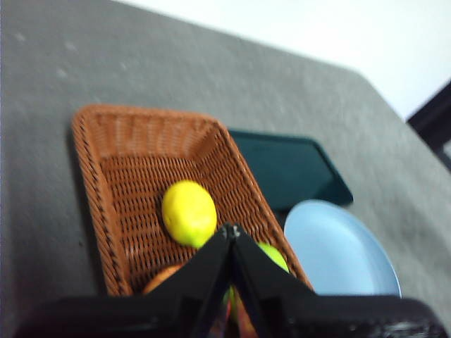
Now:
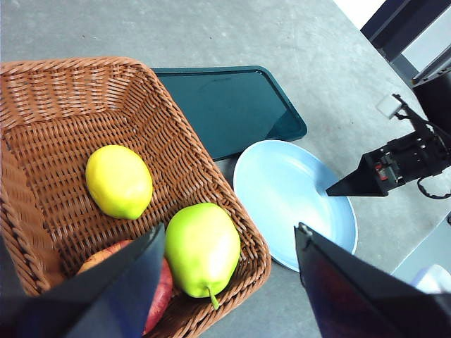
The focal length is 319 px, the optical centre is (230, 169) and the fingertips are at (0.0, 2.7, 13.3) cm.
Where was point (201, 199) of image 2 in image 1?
[255, 241]
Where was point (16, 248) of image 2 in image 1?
[106, 250]
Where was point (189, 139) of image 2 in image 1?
[251, 187]
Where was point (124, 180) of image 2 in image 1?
[196, 211]
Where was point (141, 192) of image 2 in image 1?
[207, 224]
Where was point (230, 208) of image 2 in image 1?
[282, 253]
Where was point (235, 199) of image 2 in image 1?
[287, 245]
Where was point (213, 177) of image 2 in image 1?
[268, 223]
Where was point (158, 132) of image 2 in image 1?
[222, 179]
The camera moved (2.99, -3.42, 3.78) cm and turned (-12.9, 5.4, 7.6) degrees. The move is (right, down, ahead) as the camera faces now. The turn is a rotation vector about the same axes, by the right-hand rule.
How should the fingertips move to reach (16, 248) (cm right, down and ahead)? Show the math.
In image 1: (106, 250)
Lens distortion: small
Without the rotation = (106, 250) rotated by (12.9, -5.4, -7.6) degrees = (83, 196)
Disparity in x = 83 - 16 = 67 px
Pixels from centre = 83 - 230 = -147 px
Depth = (focal length * move right - pixels from centre * move ahead) / disparity = (319 * 2.99 - (-147) * 3.78) / 67 = (953.81 - (-555.66)) / 67 = 1509.47 / 67 = 22.5 cm
Right of the camera = (x - centre x) * depth / focal length = (16 - 230) * 22.5 / 319 = -15.1 cm
Down from the camera = (y - centre y) * depth / focal length = (248 - 169) * 22.5 / 319 = 5.6 cm
Offset = (right, down, depth) - fingertips = (-15.1, 5.6, 22.5) - (0.0, 2.7, 13.3) = (-15.1, 2.9, 9.2) cm
If I closed now, would that point be between the fingertips? no
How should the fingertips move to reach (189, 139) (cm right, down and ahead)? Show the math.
In image 1: (251, 187)
Lens distortion: small
Without the rotation = (251, 187) rotated by (12.9, -5.4, -7.6) degrees = (218, 114)
Disparity in x = 218 - 189 = 29 px
Pixels from centre = 218 - 230 = -12 px
Depth = (focal length * move right - pixels from centre * move ahead) / disparity = (319 * 2.99 - (-12) * 3.78) / 29 = (953.81 - (-45.36)) / 29 = 999.17 / 29 = 34.5 cm
Right of the camera = (x - centre x) * depth / focal length = (189 - 230) * 34.5 / 319 = -4.4 cm
Down from the camera = (y - centre y) * depth / focal length = (139 - 169) * 34.5 / 319 = -3.2 cm
Offset = (right, down, depth) - fingertips = (-4.4, -3.2, 34.5) - (0.0, 2.7, 13.3) = (-4.4, -5.9, 21.2) cm
If I closed now, would that point be between the fingertips? no
